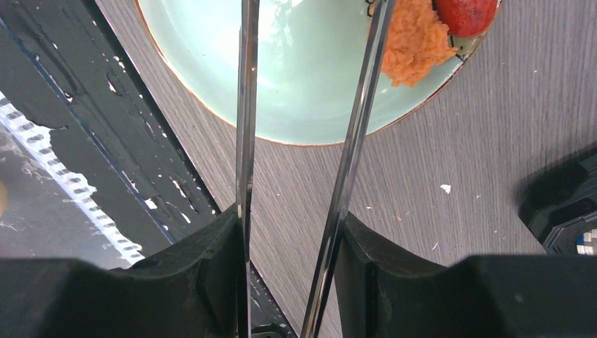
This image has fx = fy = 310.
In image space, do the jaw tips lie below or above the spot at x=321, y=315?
above
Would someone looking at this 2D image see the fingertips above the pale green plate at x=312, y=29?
no
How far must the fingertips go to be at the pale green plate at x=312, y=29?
11.0 cm
